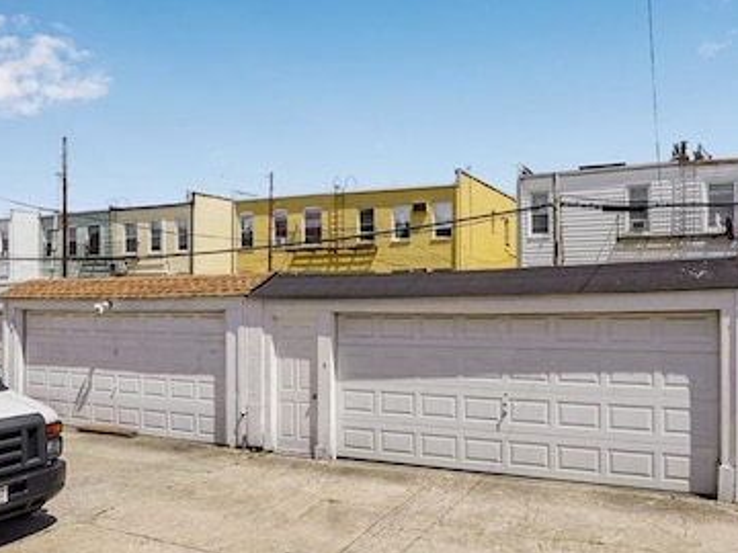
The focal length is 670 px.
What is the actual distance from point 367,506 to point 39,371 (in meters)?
8.84

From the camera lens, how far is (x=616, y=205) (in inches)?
985

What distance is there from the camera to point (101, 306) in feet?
41.9

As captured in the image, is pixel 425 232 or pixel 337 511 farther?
pixel 425 232

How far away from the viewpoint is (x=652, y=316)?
8.63 meters

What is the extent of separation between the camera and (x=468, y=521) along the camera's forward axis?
758cm

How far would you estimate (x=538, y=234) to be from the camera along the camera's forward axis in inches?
1042

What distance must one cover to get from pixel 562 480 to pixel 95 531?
5.83 meters

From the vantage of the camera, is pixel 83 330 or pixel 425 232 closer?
pixel 83 330

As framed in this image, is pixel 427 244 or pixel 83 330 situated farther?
pixel 427 244

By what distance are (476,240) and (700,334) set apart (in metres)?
22.2

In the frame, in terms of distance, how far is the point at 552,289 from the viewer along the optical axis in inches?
354

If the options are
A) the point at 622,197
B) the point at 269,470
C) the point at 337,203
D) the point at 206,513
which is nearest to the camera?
the point at 206,513

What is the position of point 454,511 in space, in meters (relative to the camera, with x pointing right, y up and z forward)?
(1.03, -2.80, 7.95)

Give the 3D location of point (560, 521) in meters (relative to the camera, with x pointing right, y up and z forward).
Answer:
(2.18, -2.77, 7.47)

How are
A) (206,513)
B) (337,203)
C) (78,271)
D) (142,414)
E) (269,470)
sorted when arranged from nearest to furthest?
(206,513) < (269,470) < (142,414) < (337,203) < (78,271)

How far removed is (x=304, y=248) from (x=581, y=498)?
24454 millimetres

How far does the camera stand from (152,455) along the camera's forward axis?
35.7ft

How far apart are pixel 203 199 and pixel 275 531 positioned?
2892cm

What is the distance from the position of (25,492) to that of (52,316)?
25.5 ft

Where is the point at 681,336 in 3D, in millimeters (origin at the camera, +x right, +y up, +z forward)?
(4059, -785, 8457)

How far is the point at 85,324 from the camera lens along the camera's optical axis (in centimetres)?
1331

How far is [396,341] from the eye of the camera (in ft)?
33.6
